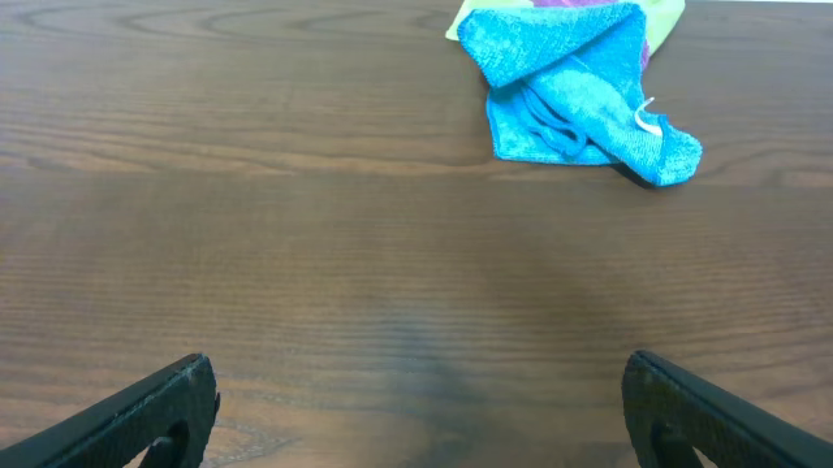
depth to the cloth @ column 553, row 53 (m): 0.321
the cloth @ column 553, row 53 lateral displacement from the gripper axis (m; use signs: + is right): 0.106
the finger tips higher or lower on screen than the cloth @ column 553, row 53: lower
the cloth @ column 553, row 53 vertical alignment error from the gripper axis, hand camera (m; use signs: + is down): -0.062
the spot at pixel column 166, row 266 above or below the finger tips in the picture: above
